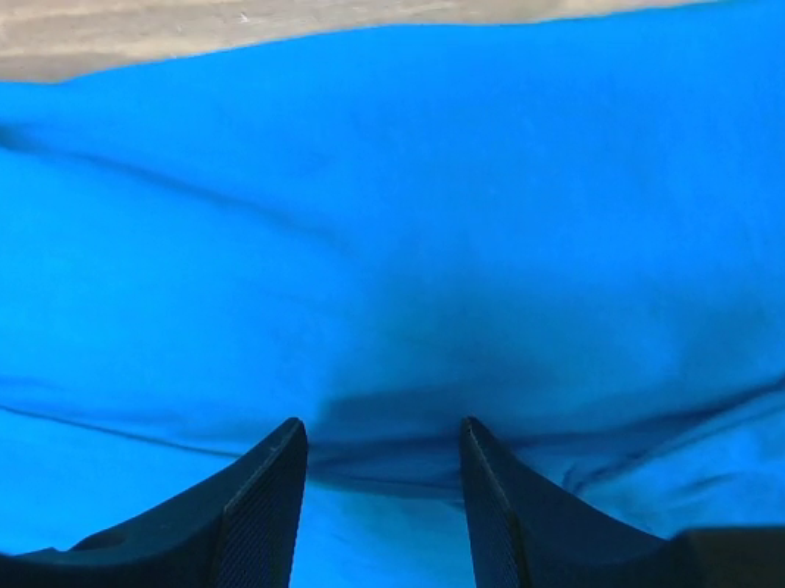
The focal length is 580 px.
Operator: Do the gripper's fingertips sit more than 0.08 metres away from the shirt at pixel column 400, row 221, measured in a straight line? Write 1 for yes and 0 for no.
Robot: 0
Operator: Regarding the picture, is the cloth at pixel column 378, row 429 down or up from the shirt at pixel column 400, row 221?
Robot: down
